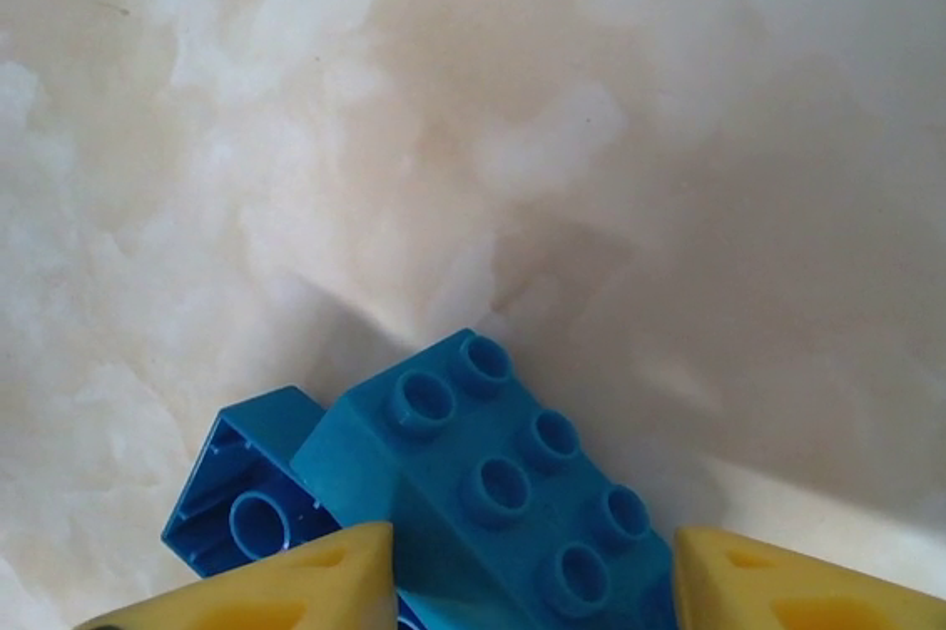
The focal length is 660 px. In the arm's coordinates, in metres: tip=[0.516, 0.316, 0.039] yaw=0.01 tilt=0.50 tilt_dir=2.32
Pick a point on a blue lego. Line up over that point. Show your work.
Blue lego: at (532, 565)
Spot straight below the gripper: (539, 558)
Error right in the picture ~ 0.002 m
Error up in the picture ~ 0.002 m
Picture right, in the arm's axes = (cos(yaw), sin(yaw)) = (cos(0.01), sin(0.01)) = (1.000, 0.010)
Picture up, in the arm's axes = (-sin(yaw), cos(yaw)) = (-0.010, 1.000)
Move = error right * picture right + error up * picture up = 0.002 * (1.000, 0.010) + 0.002 * (-0.010, 1.000) = (0.002, 0.002) m
Goal = tip + move = (0.516, 0.316) + (0.002, 0.002) = (0.518, 0.318) m
Length of the move = sqrt(0.002**2 + 0.002**2) = 0.003 m
Lined up before the move (within 0.02 m)? 0.003 < 0.02, so yes
